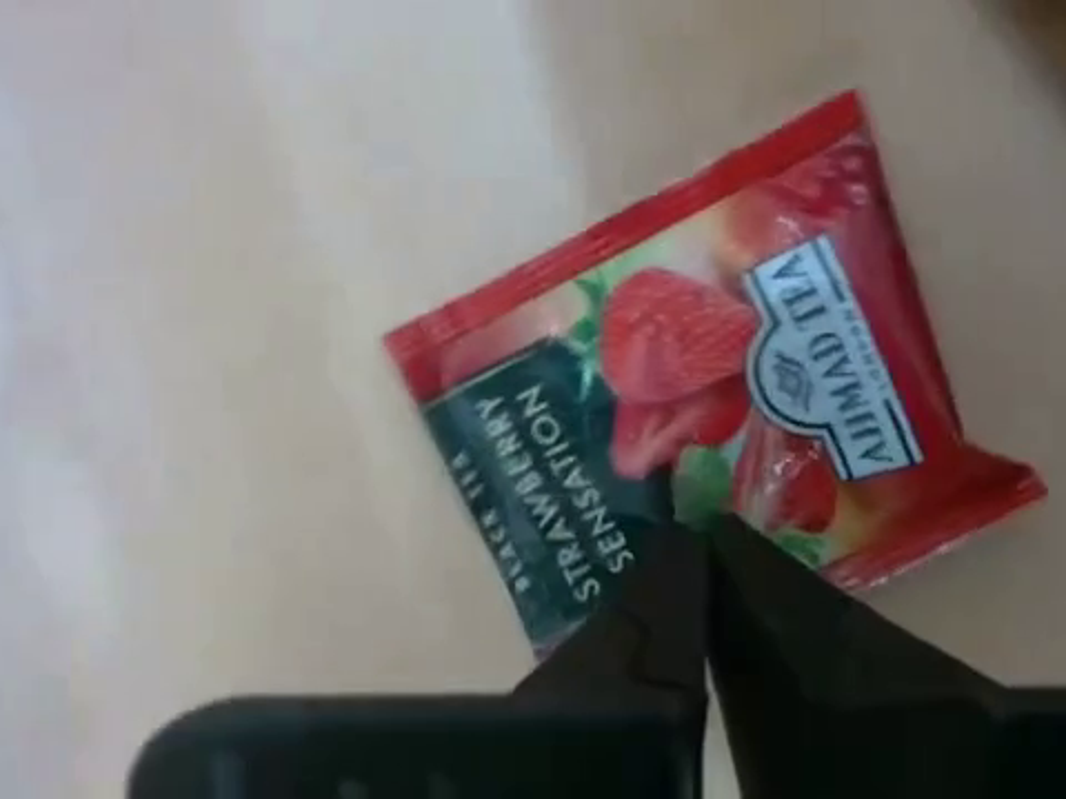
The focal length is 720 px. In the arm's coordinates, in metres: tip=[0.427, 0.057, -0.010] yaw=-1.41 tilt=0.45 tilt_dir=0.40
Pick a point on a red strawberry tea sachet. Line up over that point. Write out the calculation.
Red strawberry tea sachet: at (689, 376)
Spot straight below the gripper: (694, 532)
Offset right in the image: about 0.000 m
Offset up in the image: about 0.022 m
Image right, in the arm's axes = (cos(yaw), sin(yaw)) = (cos(-1.41), sin(-1.41)) = (0.160, -0.987)
Image up, in the arm's axes = (-sin(yaw), cos(yaw)) = (0.987, 0.160)
Move = offset right * image right + offset up * image up = 0.000 * (0.160, -0.987) + 0.022 * (0.987, 0.160) = (0.022, 0.004) m
New position = tip + move = (0.427, 0.057) + (0.022, 0.004) = (0.449, 0.061) m
Distance to move = sqrt(0.022^2 + 0.004^2) = 0.022 m
Lined up already (within 0.02 m)? 0.022 >= 0.02, so no
